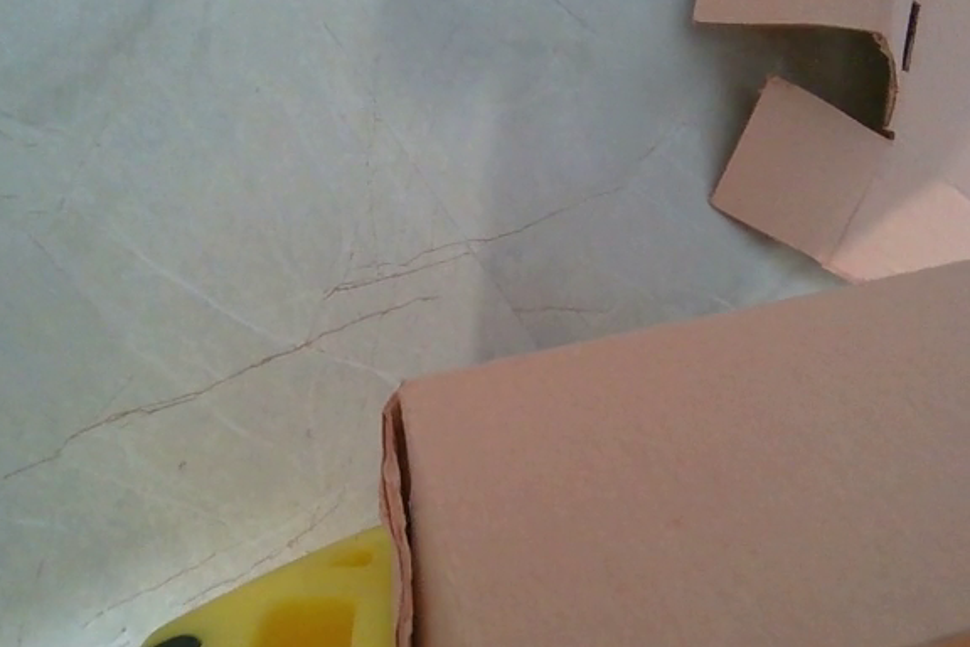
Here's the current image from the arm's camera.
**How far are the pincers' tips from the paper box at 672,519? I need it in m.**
0.044 meters

